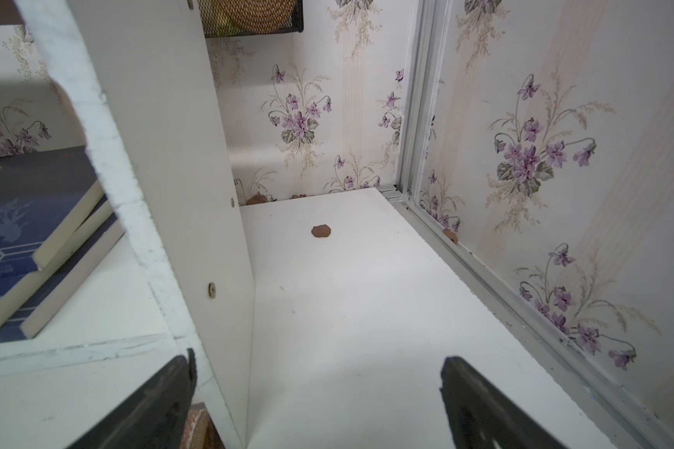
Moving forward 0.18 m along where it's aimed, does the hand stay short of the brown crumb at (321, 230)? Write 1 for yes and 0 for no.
1
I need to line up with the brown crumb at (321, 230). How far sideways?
Approximately 1.2 cm to the right.
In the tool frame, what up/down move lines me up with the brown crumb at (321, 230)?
Go 10.2 cm down.
